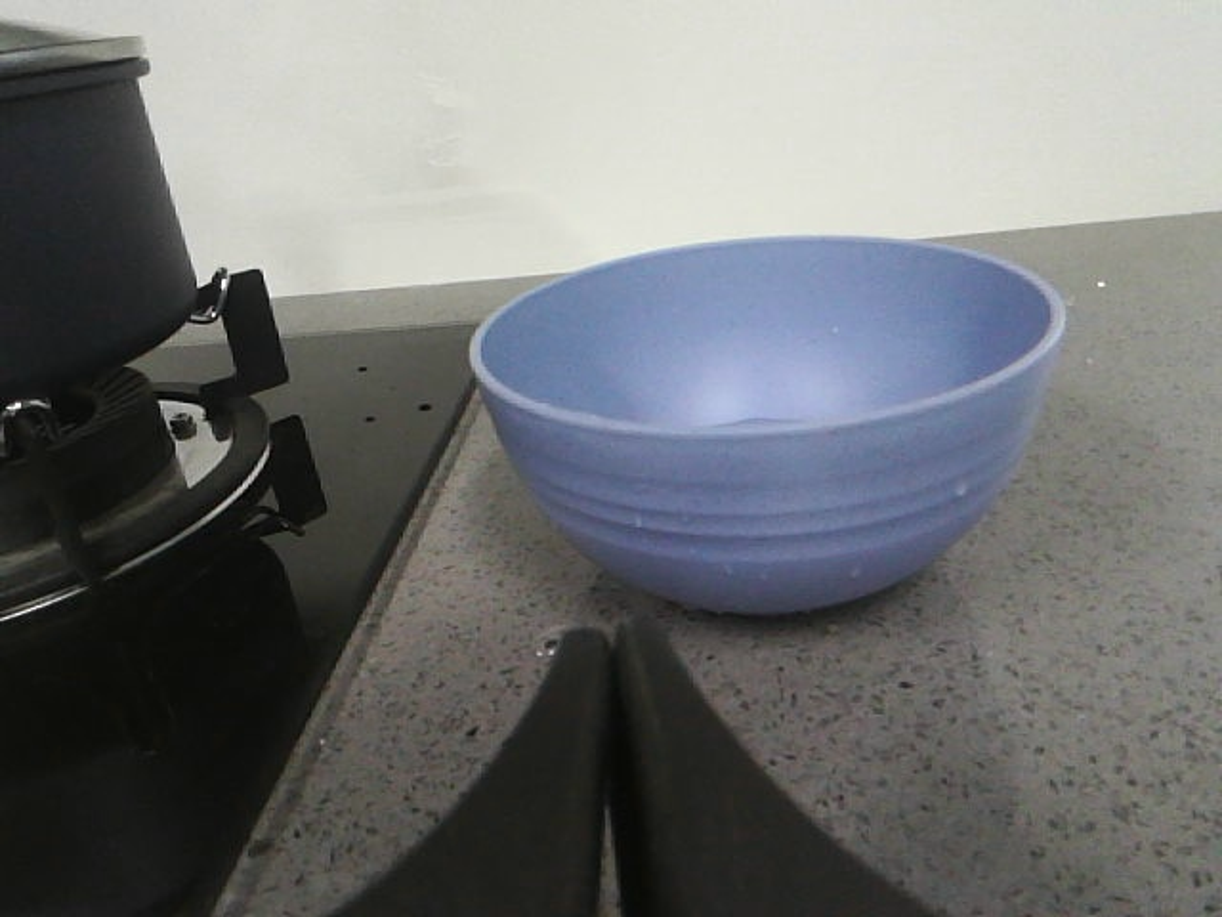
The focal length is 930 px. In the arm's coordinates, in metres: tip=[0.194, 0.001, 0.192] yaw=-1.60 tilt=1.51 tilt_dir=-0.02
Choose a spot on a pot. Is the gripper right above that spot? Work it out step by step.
Pot: at (75, 209)
Spot straight below the gripper: below the image
Error right in the image ~ -0.146 m
Error up in the image ~ 0.178 m
Image right, in the arm's axes = (cos(yaw), sin(yaw)) = (cos(-1.60), sin(-1.60)) = (-0.029, -1.000)
Image up, in the arm's axes = (-sin(yaw), cos(yaw)) = (1.000, -0.029)
Move = error right * image right + error up * image up = -0.146 * (-0.029, -1.000) + 0.178 * (1.000, -0.029) = (0.182, 0.141) m
Goal = tip + move = (0.194, 0.001) + (0.182, 0.141) = (0.376, 0.142) m
Length of the move = sqrt(0.182**2 + 0.141**2) = 0.230 m
Lined up (within 0.02 m)? 0.230 >= 0.02, so no
